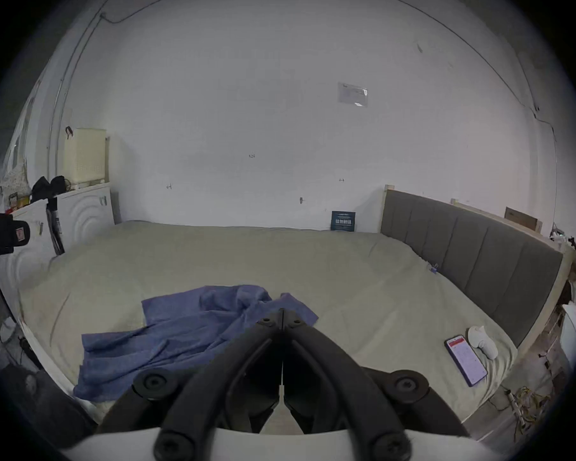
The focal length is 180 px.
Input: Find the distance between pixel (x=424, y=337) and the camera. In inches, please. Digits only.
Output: 12.6
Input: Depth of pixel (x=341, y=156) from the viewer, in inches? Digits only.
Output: 44.0
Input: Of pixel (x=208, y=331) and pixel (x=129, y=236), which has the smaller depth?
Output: pixel (x=208, y=331)
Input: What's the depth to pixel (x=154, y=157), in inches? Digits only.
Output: 41.7
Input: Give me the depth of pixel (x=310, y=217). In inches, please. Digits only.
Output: 48.7
